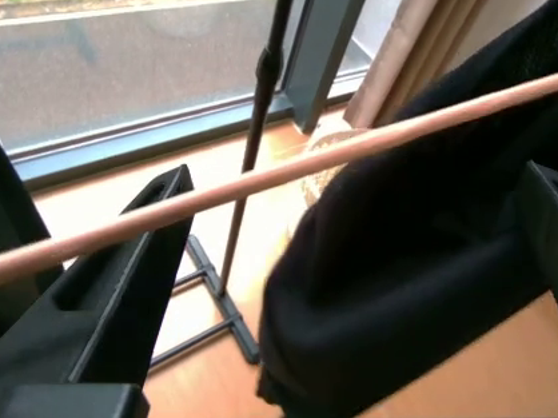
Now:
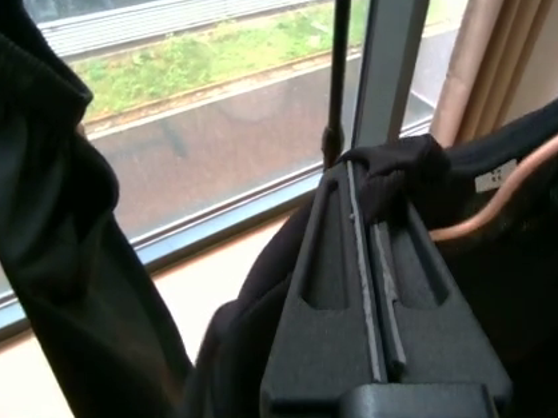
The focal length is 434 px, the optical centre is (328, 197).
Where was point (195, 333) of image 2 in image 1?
hidden
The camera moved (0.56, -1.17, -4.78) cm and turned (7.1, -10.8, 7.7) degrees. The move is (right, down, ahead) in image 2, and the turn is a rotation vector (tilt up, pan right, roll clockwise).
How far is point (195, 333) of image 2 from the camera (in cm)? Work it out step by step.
In image 1: hidden, so can't triangulate
Depth ≈ 129.8 cm
